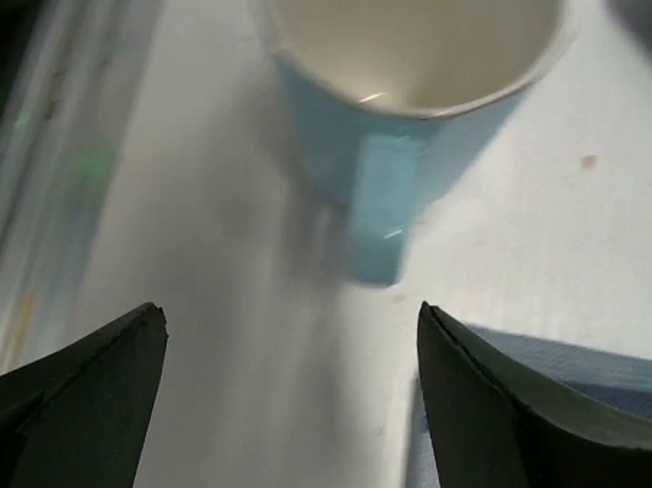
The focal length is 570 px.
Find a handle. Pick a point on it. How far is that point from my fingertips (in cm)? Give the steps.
Where the fingertips would meet: at (289, 319), depth ≈ 14.9 cm
Handle: at (389, 160), depth ≈ 14.3 cm
Forward = object depth - fingertip depth = 14.3 - 14.9 = -0.6 cm
Right of the fingertips ≈ 2.5 cm
Down from the fingertips ≈ -4.1 cm
Total distance = √(forward² + right² + down²) = √((-0.6)² + 2.5² + (-4.1)²) = 4.8 cm
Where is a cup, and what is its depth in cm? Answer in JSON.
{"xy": [415, 15], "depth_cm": 18.7}
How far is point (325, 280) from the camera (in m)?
0.24
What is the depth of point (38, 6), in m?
0.27
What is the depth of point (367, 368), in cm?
22.7
